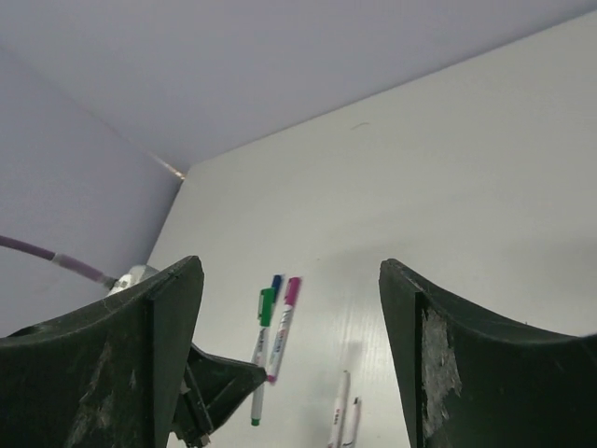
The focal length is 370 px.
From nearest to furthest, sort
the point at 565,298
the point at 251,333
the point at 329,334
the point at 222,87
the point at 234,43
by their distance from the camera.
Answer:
the point at 565,298 → the point at 329,334 → the point at 251,333 → the point at 234,43 → the point at 222,87

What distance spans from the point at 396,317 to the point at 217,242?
60.2 cm

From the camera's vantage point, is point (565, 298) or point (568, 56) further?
point (568, 56)

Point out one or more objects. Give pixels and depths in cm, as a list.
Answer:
- magenta-capped pen [284, 327]: 48.5 cm

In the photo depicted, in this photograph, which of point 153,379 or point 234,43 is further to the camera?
point 234,43

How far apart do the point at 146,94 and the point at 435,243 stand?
638 millimetres

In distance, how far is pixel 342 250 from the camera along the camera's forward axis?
505 mm

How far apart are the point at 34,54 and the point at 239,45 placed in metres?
0.419

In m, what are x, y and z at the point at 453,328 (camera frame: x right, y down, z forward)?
(0.031, 0.022, 0.076)

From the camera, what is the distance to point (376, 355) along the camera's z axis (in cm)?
39.9

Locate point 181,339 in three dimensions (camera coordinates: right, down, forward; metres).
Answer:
(-0.042, 0.040, 0.124)

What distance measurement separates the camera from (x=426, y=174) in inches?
19.30

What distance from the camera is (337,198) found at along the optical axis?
1.857ft

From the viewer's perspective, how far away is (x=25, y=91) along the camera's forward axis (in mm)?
711

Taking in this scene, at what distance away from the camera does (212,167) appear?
86.6 centimetres

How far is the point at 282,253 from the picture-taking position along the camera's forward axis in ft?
1.880

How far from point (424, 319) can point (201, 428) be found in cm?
28.2

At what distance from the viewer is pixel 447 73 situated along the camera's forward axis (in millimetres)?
571
